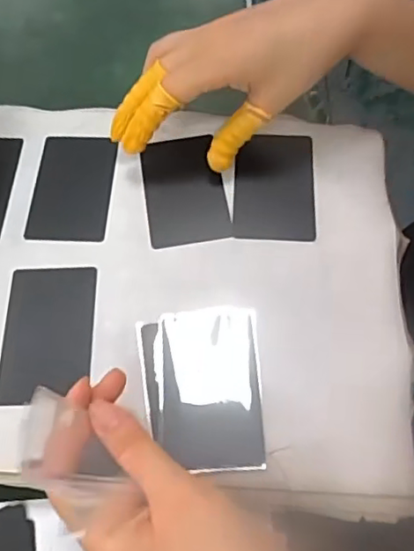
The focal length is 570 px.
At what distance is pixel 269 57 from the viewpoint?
1.082 ft

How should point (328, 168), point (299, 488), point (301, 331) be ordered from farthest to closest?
1. point (328, 168)
2. point (301, 331)
3. point (299, 488)

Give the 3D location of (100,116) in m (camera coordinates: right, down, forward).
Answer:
(-0.078, -0.117, 0.413)

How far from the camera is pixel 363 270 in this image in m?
0.360

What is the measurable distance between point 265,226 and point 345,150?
86mm

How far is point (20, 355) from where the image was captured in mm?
347

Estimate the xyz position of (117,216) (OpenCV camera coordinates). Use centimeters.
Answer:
(-6.0, -4.0, 38.0)

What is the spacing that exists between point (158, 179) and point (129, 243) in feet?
0.179

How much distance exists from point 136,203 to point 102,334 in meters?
0.092

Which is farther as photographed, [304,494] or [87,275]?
[87,275]

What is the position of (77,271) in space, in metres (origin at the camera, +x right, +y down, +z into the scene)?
(-0.083, -0.003, 0.365)

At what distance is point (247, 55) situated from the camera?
0.330 metres

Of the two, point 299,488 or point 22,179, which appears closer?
point 299,488

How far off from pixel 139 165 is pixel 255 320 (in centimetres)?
13.7

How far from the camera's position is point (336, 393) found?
1.099 ft

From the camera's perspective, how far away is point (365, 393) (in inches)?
13.22

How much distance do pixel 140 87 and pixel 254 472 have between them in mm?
239

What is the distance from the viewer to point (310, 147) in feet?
1.312

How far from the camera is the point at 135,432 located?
0.277m

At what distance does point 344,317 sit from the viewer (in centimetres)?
35.1

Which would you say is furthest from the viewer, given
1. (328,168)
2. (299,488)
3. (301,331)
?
(328,168)

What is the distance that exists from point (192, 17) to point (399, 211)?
3.116ft

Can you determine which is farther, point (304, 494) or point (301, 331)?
point (301, 331)
